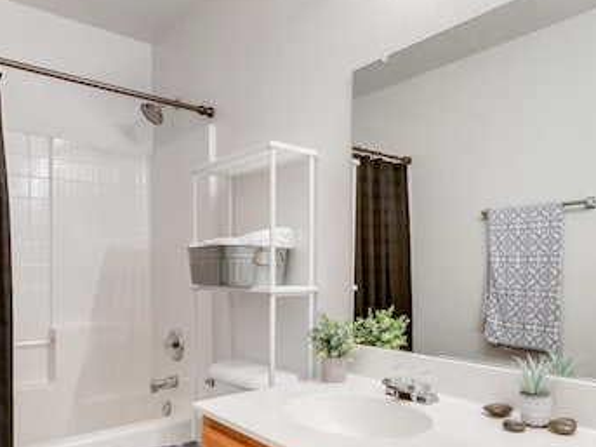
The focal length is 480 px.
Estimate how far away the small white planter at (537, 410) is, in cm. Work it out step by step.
Opposite edges: (517, 407), (552, 407)
True size ≈ 8.0 cm
Size in pixels = 552 - 517 = 35 px
Distance from the camera = focal length × true size / size in pixels = 480 × 8.0 / 35 = 109.7 cm
